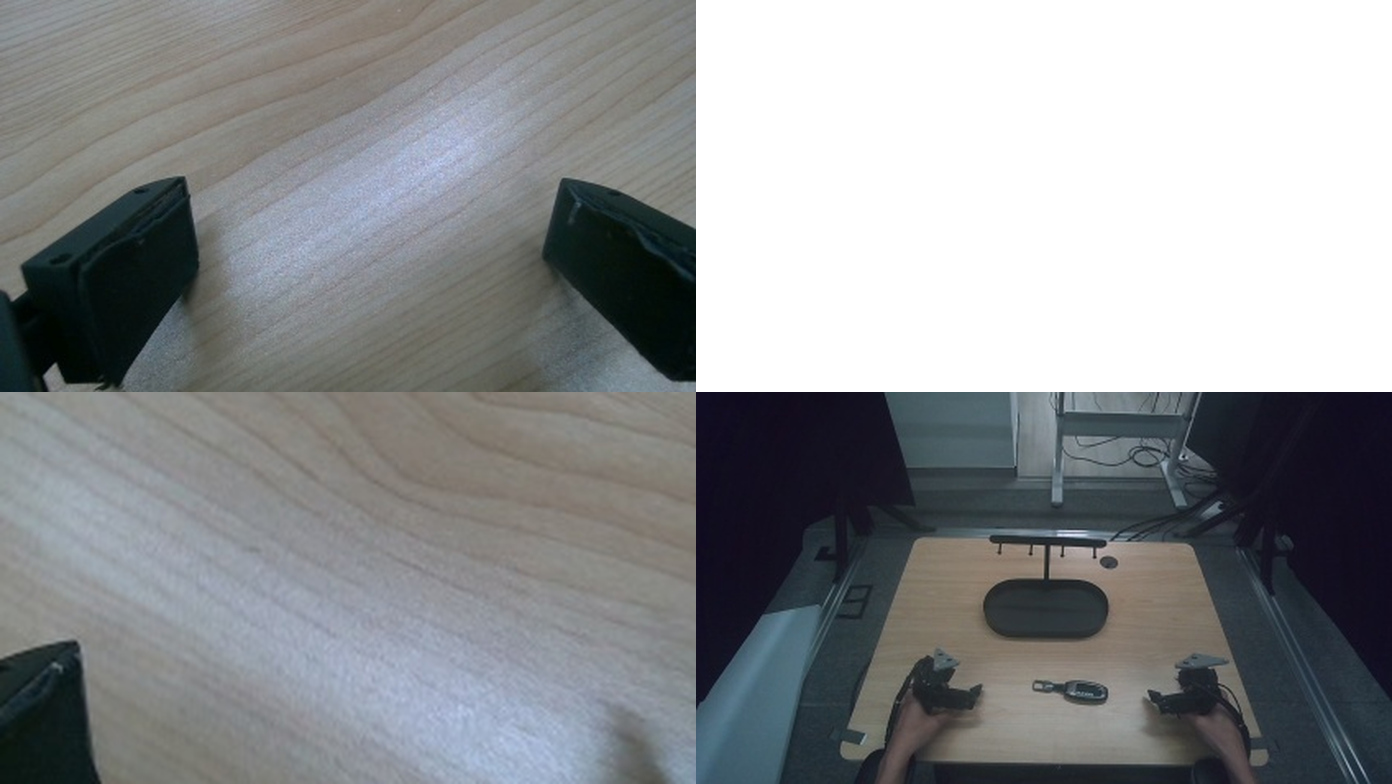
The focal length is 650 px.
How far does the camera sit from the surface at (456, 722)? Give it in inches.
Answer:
4.3 in.
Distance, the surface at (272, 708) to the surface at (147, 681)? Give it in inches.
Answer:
0.9 in.
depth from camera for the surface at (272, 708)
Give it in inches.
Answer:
4.3 in.
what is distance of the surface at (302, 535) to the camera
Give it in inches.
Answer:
4.9 in.
